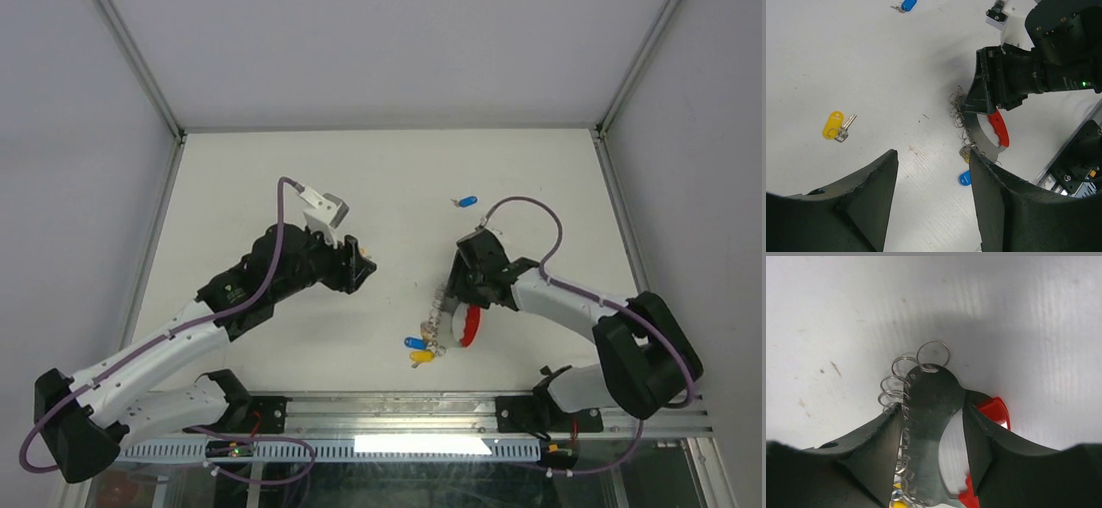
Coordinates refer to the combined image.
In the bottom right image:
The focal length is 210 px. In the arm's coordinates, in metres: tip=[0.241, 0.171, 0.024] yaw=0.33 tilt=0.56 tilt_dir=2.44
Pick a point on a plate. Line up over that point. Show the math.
Plate: at (931, 392)
Where the gripper would land: (934, 404)
Offset right in the picture: about -0.002 m
Offset up in the picture: about 0.009 m
Picture right, in the arm's axes = (cos(yaw), sin(yaw)) = (cos(0.33), sin(0.33)) = (0.946, 0.324)
Picture up, in the arm's axes = (-sin(yaw), cos(yaw)) = (-0.324, 0.946)
Move = offset right * picture right + offset up * picture up = -0.002 * (0.946, 0.324) + 0.009 * (-0.324, 0.946) = (-0.005, 0.008) m
Goal = tip + move = (0.241, 0.171) + (-0.005, 0.008) = (0.236, 0.179) m
Distance to move = sqrt((-0.005)^2 + 0.008^2) = 0.009 m
Lined up before the move (within 0.02 m)? 0.009 < 0.02, so yes
